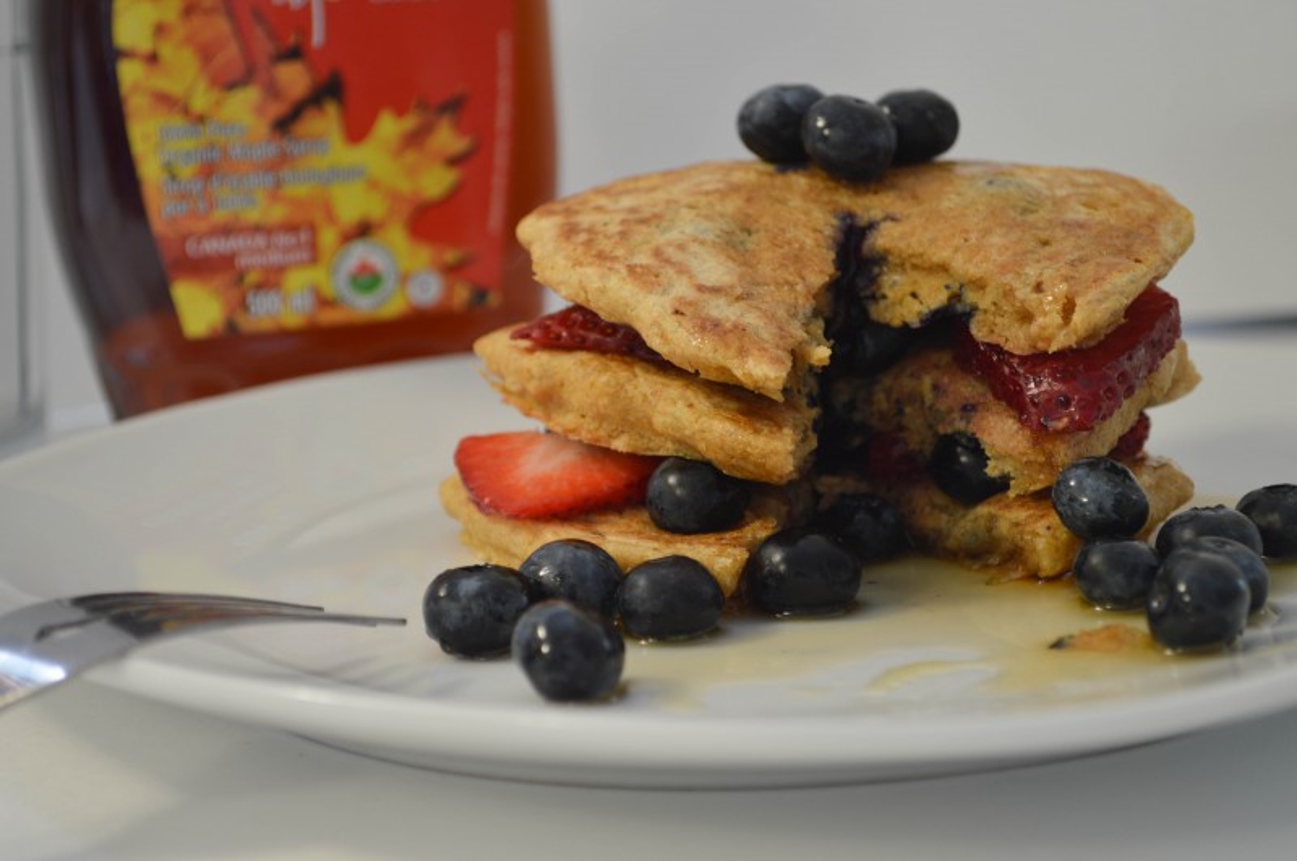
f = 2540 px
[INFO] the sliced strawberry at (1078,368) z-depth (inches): 13.4
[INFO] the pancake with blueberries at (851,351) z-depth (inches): 14.4
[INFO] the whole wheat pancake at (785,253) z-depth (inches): 13.9
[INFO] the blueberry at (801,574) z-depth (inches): 12.8
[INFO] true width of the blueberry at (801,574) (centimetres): 1.5
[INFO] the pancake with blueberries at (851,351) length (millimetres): 97
